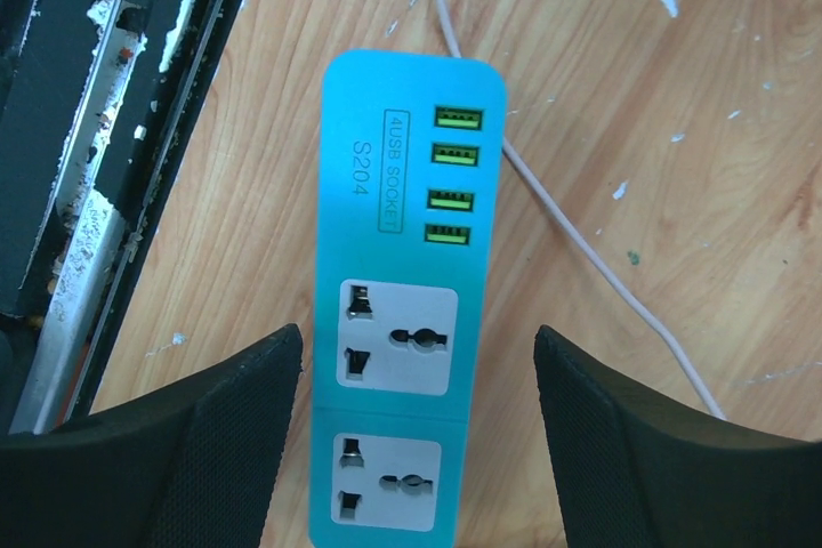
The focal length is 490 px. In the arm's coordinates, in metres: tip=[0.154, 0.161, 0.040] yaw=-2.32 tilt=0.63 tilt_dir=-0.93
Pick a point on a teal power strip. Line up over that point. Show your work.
Teal power strip: at (414, 107)
Spot straight below the gripper: (416, 335)
Error right in the image ~ 0.000 m
Error up in the image ~ 0.066 m
Image right, in the arm's axes = (cos(yaw), sin(yaw)) = (cos(-2.32), sin(-2.32)) = (-0.681, -0.732)
Image up, in the arm's axes = (-sin(yaw), cos(yaw)) = (0.732, -0.681)
Move = error right * image right + error up * image up = 0.000 * (-0.681, -0.732) + 0.066 * (0.732, -0.681) = (0.048, -0.045) m
New position = tip + move = (0.154, 0.161) + (0.048, -0.045) = (0.202, 0.116) m
Length of the move = sqrt(0.048**2 + (-0.045)**2) = 0.066 m
Lined up already (within 0.02 m)? 0.066 >= 0.02, so no
